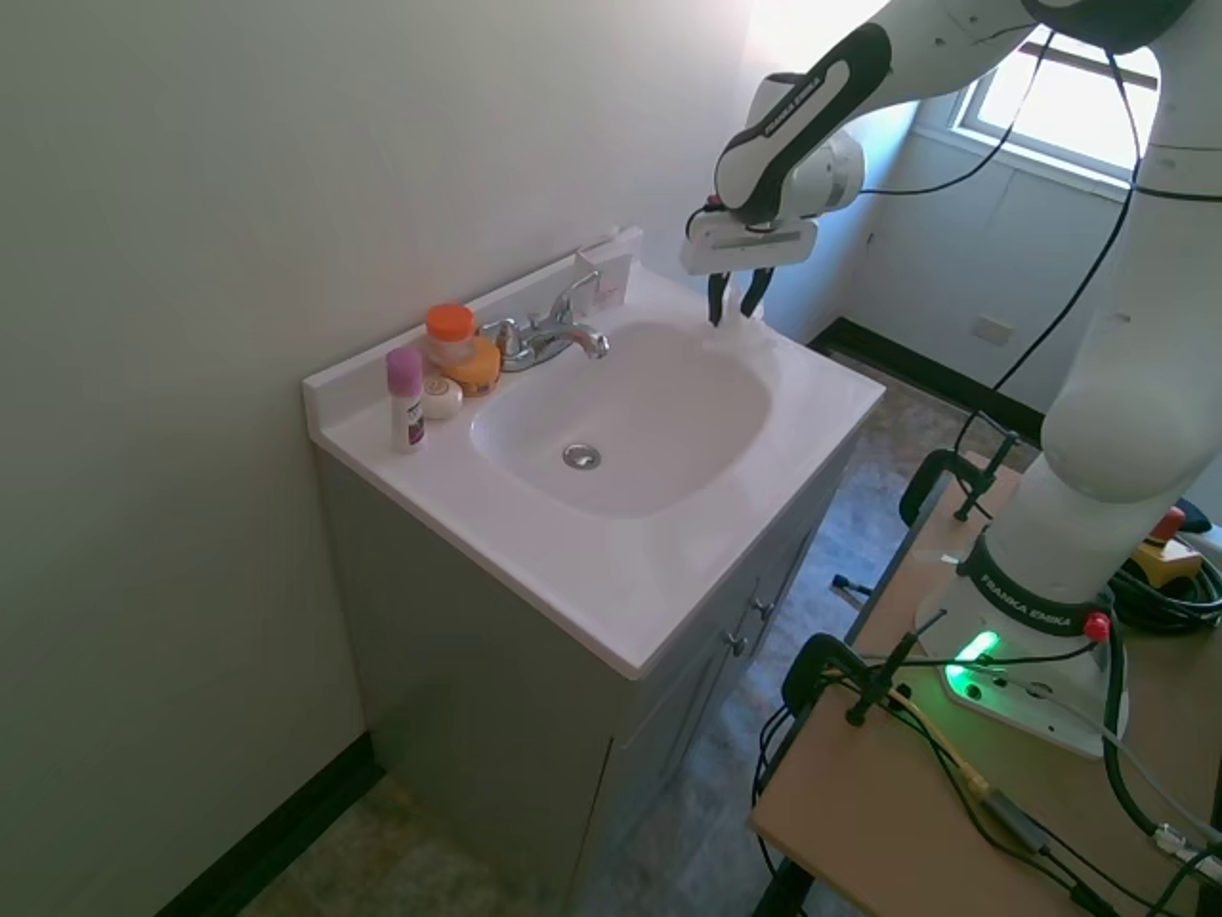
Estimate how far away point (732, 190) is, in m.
0.837
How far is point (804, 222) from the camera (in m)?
1.020
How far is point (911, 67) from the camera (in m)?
0.673
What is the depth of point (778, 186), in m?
0.812
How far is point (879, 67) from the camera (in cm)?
67.8
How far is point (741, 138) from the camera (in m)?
0.823
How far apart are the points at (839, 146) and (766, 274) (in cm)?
25.2
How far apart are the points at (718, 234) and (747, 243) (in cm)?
5.5
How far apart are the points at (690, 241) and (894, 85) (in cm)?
35.2
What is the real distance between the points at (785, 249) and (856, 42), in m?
0.380
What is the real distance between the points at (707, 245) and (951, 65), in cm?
38.2
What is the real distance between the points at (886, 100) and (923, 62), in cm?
4.4
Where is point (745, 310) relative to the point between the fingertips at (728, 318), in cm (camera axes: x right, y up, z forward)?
2.5, 1.1, -0.3
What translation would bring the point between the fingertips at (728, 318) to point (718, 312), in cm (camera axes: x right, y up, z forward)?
-1.9, 0.2, -3.2
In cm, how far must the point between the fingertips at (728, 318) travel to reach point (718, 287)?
7.7
